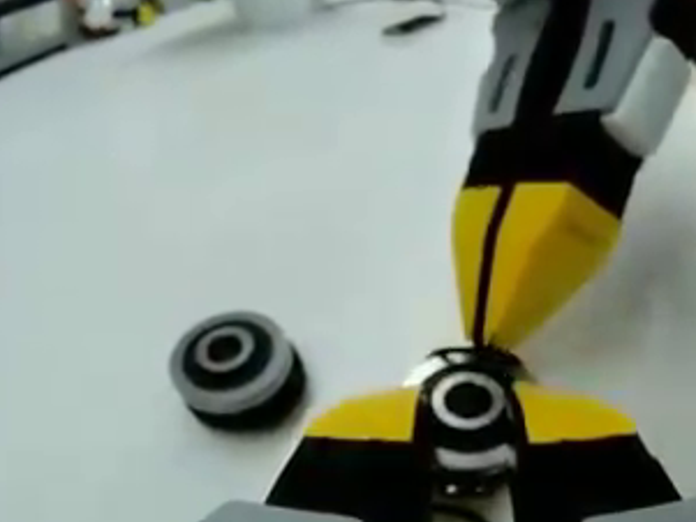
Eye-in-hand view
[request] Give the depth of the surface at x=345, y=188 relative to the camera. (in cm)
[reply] 27.0 cm.
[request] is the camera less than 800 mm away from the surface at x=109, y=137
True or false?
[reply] True.
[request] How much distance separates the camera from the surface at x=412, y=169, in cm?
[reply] 27.7 cm.
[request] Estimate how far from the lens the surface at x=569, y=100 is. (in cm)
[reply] 12.2 cm.
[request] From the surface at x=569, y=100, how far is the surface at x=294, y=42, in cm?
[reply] 55.8 cm.
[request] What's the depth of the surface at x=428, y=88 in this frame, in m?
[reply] 0.388 m.
